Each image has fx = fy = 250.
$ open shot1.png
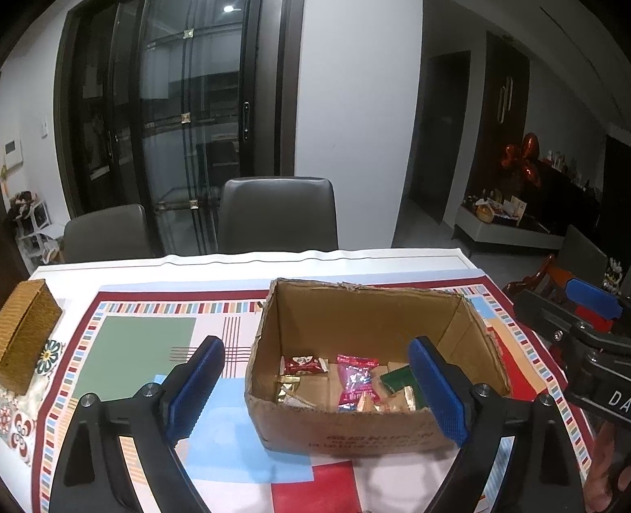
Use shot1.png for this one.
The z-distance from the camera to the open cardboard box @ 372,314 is 287 mm.
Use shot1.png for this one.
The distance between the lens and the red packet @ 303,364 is 314 mm.
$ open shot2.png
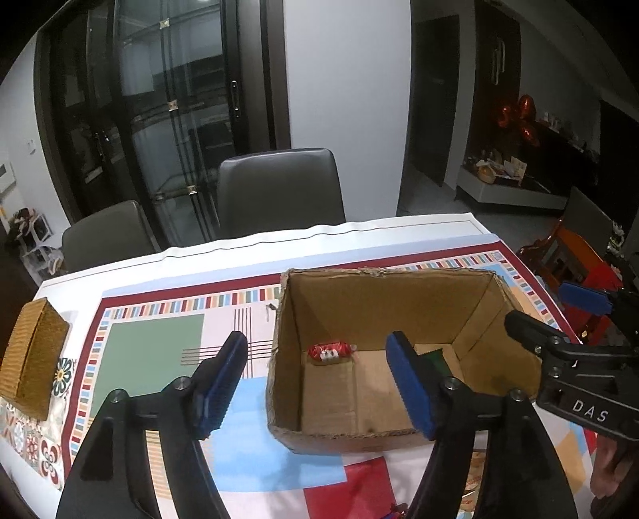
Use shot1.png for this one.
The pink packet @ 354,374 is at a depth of 299 mm.
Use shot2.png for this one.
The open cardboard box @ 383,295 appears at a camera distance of 245 mm.
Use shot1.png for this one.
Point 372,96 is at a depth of 1013 mm.
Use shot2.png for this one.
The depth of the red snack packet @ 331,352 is 295 mm.
